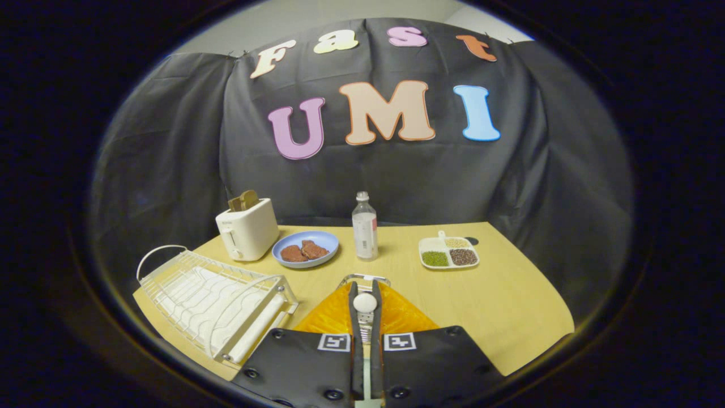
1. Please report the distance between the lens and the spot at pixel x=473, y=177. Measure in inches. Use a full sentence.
The z-distance from the camera to the spot at pixel x=473, y=177 is 25.5 inches.
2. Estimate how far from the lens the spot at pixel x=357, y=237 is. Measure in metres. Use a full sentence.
The estimated depth of the spot at pixel x=357, y=237 from the camera is 0.463 metres.
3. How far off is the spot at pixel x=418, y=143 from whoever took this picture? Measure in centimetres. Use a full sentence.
From the viewpoint of this photo, the spot at pixel x=418, y=143 is 65.4 centimetres away.
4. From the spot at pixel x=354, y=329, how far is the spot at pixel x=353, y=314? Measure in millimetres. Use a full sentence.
The segment joining the spot at pixel x=354, y=329 and the spot at pixel x=353, y=314 has a length of 15 millimetres.
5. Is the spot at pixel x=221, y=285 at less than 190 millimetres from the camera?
no
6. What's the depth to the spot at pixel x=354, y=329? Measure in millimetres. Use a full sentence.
From the lens, the spot at pixel x=354, y=329 is about 77 millimetres away.
